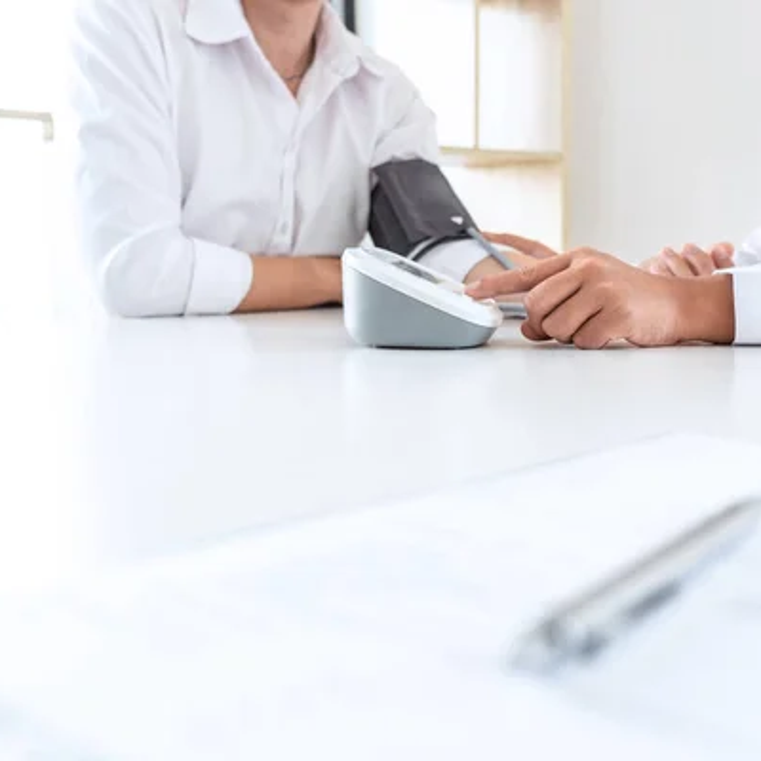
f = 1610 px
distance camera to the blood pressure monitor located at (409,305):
1.049m
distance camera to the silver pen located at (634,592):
0.633m
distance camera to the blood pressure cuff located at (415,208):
1.600m
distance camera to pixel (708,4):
2.250m
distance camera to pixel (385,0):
2.322m
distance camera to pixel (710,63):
2.258m
